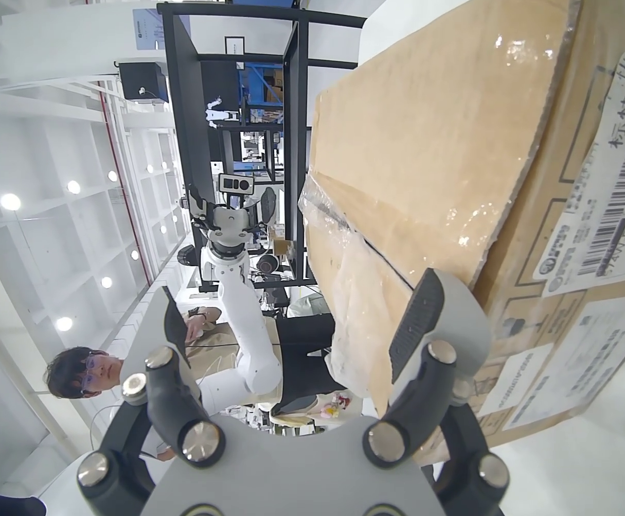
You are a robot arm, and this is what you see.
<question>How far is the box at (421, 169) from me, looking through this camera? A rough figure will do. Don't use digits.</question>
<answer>Five inches.</answer>
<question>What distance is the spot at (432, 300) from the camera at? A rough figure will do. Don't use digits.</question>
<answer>Three inches.</answer>
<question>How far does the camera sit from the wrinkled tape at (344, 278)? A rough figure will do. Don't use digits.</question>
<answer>Nine inches.</answer>
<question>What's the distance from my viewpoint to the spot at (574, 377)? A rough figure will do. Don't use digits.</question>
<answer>Six inches.</answer>
